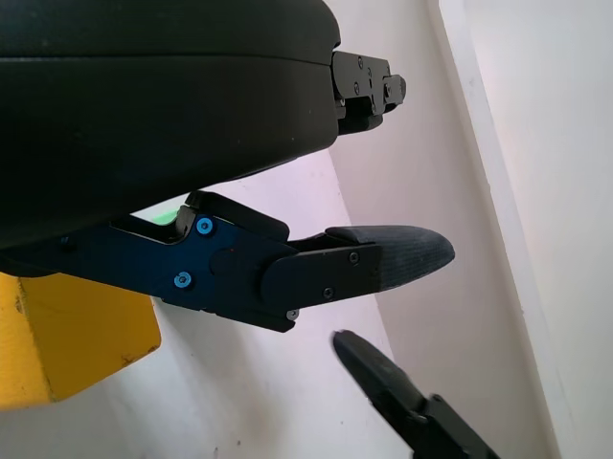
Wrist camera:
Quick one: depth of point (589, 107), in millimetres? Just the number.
461
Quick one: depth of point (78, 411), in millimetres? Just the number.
155
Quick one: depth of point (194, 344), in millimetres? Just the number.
225
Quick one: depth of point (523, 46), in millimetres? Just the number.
473
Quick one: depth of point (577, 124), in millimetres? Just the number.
471
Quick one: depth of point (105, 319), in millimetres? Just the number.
112
